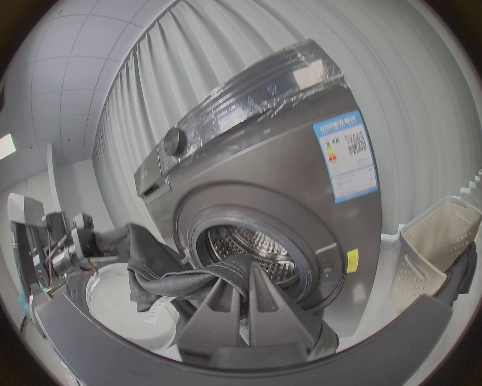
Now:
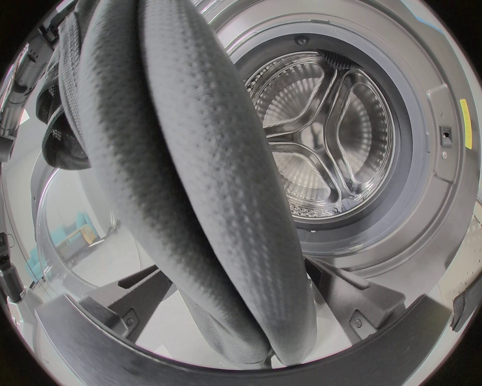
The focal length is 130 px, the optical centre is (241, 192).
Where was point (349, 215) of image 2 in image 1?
[286, 284]
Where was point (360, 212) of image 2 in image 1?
[291, 283]
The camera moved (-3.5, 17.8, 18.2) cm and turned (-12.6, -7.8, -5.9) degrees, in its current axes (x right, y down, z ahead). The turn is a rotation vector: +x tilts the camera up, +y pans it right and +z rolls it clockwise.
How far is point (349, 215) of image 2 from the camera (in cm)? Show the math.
In image 1: (286, 284)
Lens distortion: too large to triangulate
Estimated depth ~ 19.1 cm
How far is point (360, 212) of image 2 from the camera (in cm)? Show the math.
In image 1: (291, 283)
Lens distortion: too large to triangulate
Estimated depth ~ 17.5 cm
